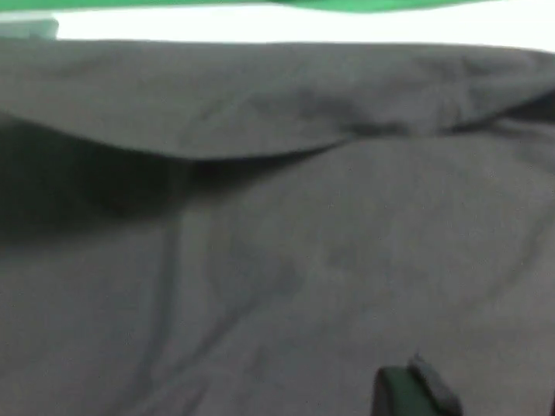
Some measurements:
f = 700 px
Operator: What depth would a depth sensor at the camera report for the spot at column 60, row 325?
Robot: 16 inches
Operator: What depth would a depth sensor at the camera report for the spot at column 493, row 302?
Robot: 15 inches
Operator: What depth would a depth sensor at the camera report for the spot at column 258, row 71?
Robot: 20 inches
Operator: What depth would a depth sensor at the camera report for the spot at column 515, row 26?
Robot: 20 inches
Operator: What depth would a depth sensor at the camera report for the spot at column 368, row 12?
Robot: 21 inches
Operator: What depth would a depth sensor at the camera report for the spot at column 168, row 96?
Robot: 20 inches
